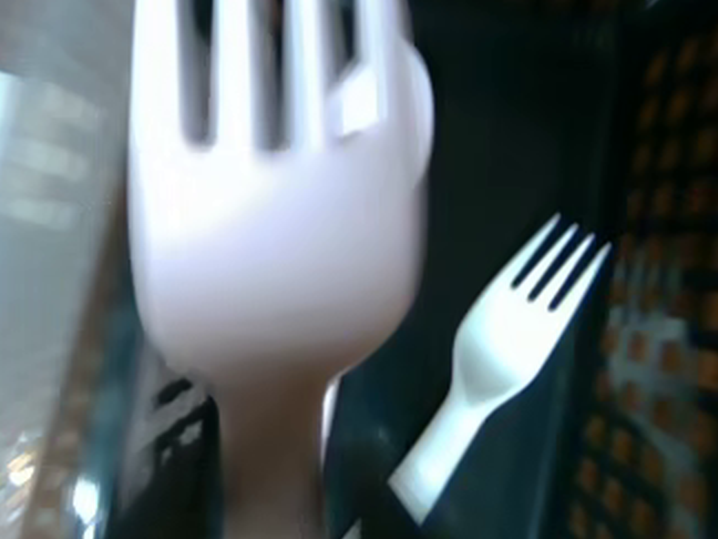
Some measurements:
Q1. distance from camera to point x=60, y=25 (m)? Reply in plain English.
A1. I'd say 0.217 m.

Q2. So how far away from us is point x=668, y=65 in this picture (m)? Reply in plain English.
A2. That's 0.224 m.

Q3. Let me know the depth of point x=685, y=67. (in m) Reply in plain English.
A3. I'd estimate 0.223 m.

Q4. Judge whether point x=89, y=3 lies more than 0.11 m away from the camera. Write 1 for yes and 0 for no.
A4. 1

Q5. Estimate, in the real 3D scene, the distance from point x=668, y=65 to point x=444, y=418. (in m) Reply in plain English.
A5. They're about 0.124 m apart.

